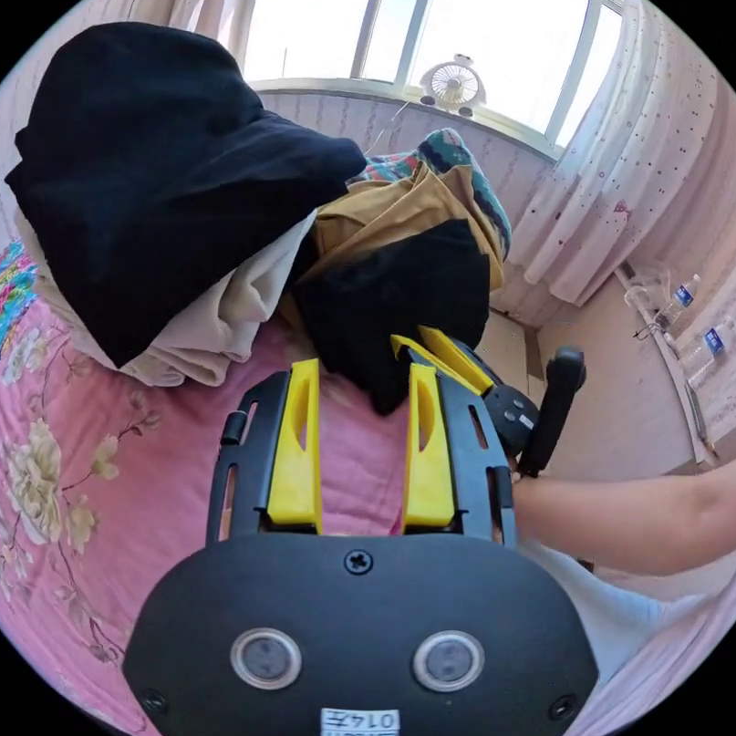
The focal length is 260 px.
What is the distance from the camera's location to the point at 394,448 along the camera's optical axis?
356 mm

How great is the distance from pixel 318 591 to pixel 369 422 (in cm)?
32.9

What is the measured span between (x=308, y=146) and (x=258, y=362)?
302 mm

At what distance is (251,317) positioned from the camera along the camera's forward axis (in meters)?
0.244

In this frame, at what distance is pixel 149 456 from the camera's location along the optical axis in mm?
261

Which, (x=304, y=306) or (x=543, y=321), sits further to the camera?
(x=543, y=321)

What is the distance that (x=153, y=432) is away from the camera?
0.278 meters

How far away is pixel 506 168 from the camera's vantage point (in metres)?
1.085

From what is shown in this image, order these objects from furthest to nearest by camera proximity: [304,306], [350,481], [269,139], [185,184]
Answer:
1. [304,306]
2. [350,481]
3. [269,139]
4. [185,184]

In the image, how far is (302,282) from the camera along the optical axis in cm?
39.5

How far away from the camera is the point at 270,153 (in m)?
0.182

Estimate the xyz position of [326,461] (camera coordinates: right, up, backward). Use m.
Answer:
(-0.055, -0.122, -0.322)

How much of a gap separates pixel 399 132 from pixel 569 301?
1470mm

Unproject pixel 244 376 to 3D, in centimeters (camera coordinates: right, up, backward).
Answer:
(-18.5, -1.3, -36.1)

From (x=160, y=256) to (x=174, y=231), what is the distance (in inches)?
0.89

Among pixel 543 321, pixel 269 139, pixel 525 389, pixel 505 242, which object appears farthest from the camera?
pixel 543 321

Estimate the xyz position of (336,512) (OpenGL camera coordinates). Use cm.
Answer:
(-3.9, -17.8, -28.9)

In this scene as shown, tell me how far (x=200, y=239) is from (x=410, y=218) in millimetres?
362

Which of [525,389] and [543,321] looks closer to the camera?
[525,389]

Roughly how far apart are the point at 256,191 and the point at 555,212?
1620 mm

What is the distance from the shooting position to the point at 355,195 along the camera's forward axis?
37.9 centimetres

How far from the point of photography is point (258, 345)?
396 mm

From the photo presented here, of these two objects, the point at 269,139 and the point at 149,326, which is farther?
the point at 269,139
